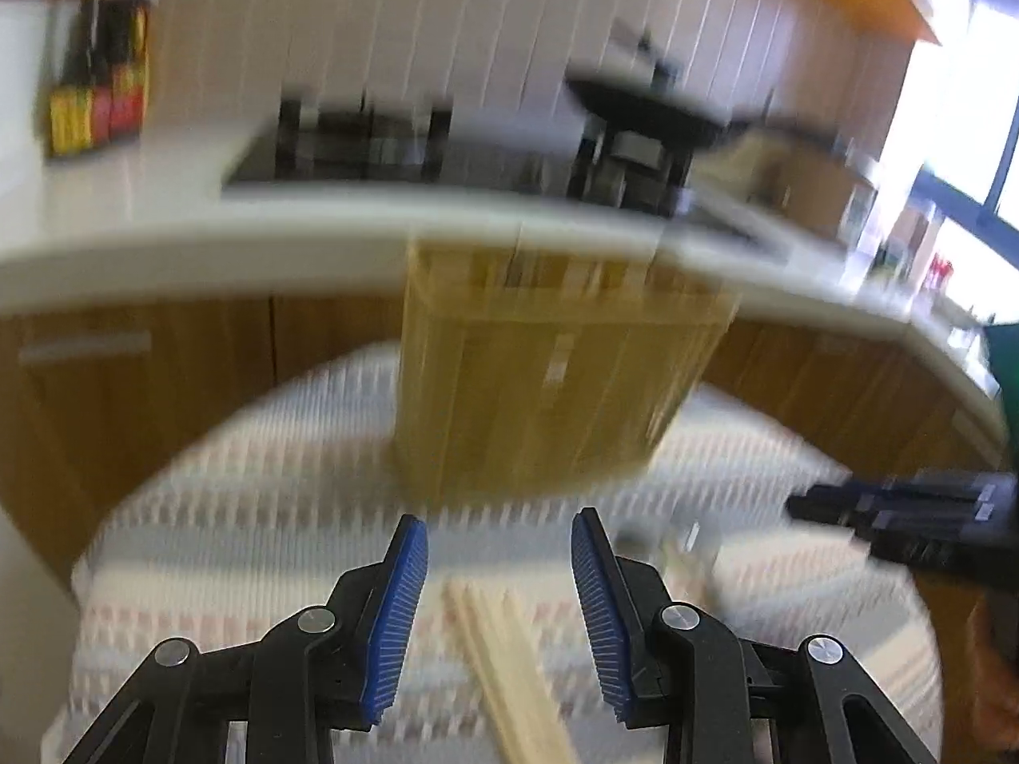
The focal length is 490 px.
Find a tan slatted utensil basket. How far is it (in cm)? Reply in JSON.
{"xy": [548, 372], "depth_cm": 25.0}
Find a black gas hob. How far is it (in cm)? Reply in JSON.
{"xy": [348, 145], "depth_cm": 50.0}
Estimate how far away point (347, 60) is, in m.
0.68
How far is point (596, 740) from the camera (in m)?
0.20
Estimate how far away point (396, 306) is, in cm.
39.9
